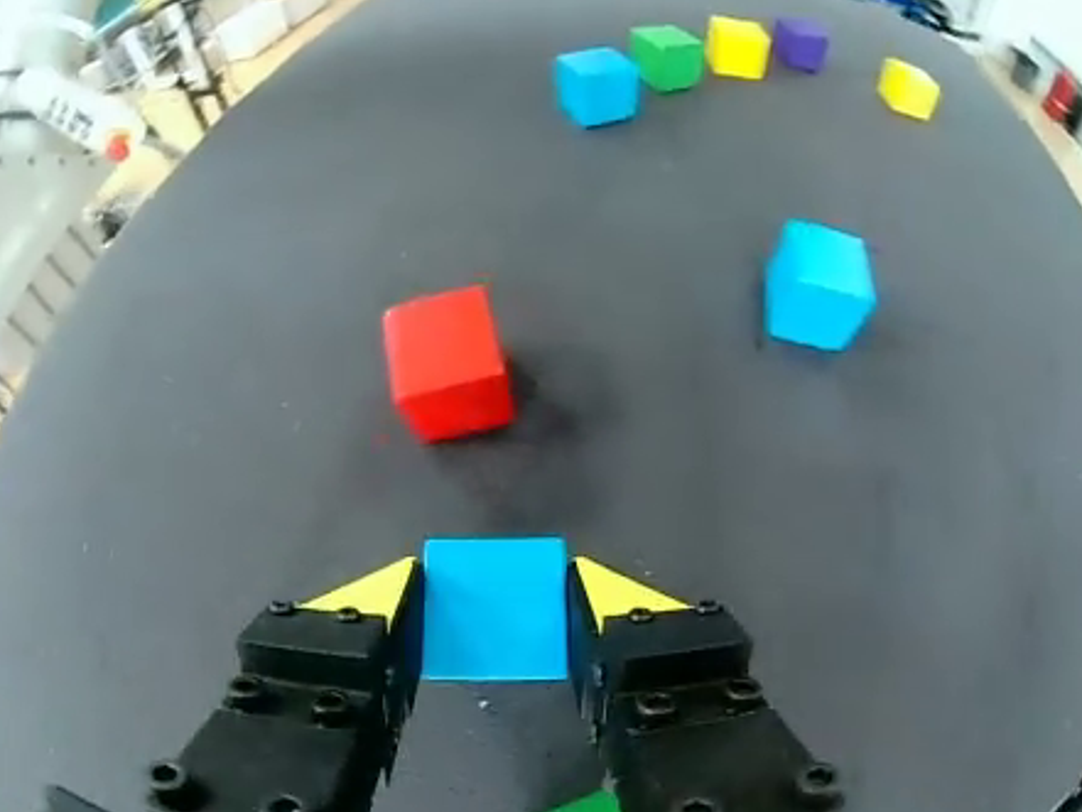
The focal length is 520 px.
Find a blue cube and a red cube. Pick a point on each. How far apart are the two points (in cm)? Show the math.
Blue cube: at (491, 624), depth ≈ 9.3 cm
Red cube: at (445, 361), depth ≈ 13.4 cm
Gap in the image plane ≈ 5.4 cm
Depth gap = 13.4 − 9.3 = 4.1 cm
Total distance = √(gap in the image plane² + depth gap²) = √(5.4² + 4.1²) = 6.8 cm
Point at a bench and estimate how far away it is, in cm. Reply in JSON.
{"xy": [943, 543], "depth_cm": 12.1}
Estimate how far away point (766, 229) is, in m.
0.193
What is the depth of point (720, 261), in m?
0.185
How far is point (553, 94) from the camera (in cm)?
25.5
